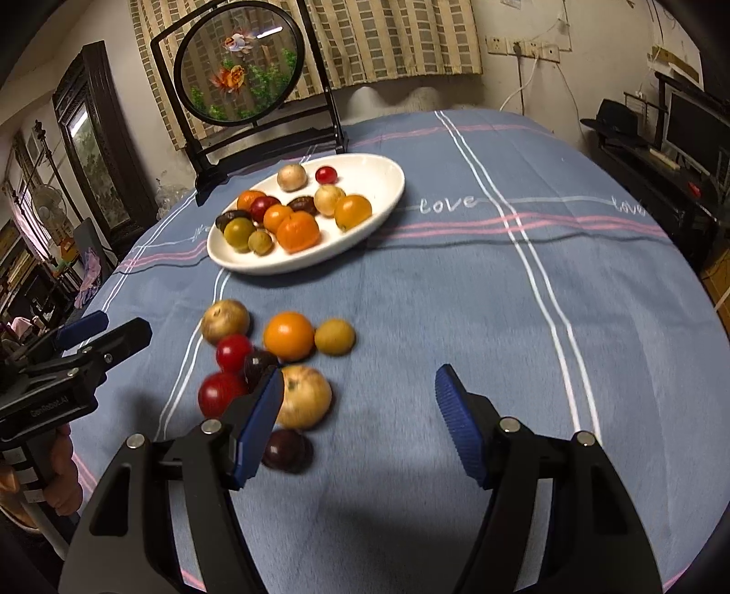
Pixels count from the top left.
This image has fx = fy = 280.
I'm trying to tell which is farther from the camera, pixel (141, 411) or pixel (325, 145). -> pixel (325, 145)
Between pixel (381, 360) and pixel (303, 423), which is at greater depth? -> pixel (381, 360)
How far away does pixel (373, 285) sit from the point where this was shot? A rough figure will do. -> 23cm
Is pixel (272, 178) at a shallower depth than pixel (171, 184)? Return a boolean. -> true
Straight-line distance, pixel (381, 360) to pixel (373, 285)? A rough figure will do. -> 7cm
